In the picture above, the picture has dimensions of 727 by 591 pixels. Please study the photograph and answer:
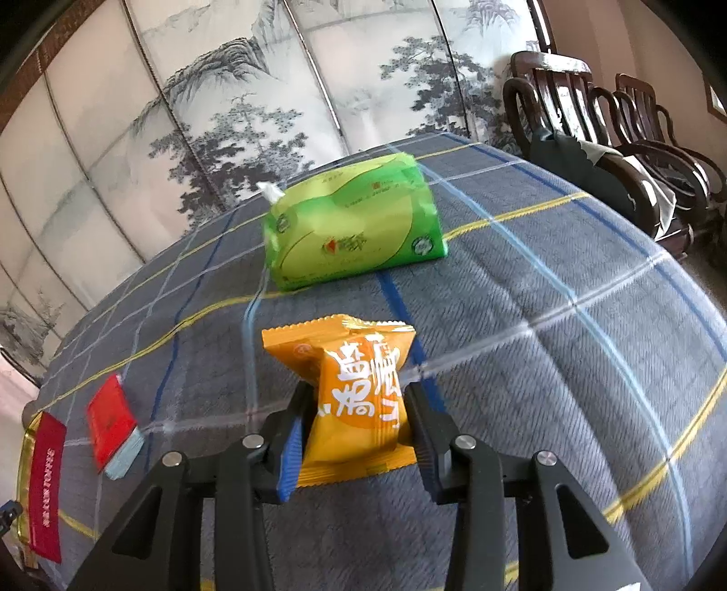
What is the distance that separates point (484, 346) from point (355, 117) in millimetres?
991

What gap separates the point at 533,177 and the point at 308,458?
12.83 inches

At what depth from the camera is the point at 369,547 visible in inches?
3.41

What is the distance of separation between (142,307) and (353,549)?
1.393 ft

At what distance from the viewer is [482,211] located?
0.712 ft

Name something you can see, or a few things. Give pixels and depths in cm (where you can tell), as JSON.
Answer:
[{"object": "orange snack packet", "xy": [358, 387], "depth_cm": 9.0}, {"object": "plaid tablecloth", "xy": [545, 318], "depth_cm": 12.8}, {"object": "long red toffee pack", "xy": [46, 482]}, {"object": "green tissue pack", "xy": [355, 232], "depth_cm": 17.6}]

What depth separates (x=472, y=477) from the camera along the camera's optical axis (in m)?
0.06

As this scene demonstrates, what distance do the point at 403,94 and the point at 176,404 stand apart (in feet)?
3.56

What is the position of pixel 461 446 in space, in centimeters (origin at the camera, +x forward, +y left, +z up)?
(7.0, -3.0, -3.8)

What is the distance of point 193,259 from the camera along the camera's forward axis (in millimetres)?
374

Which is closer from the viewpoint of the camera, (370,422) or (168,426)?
(370,422)

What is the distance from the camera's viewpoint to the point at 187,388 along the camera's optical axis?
0.600 feet

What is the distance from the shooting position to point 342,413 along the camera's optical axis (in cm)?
8.8

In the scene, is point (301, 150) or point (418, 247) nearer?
point (418, 247)

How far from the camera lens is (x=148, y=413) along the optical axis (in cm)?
17.7

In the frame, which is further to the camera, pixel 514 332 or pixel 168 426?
pixel 168 426

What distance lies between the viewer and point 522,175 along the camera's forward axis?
0.804 feet

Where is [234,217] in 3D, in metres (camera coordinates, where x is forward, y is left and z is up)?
(0.432, 0.216, 0.167)
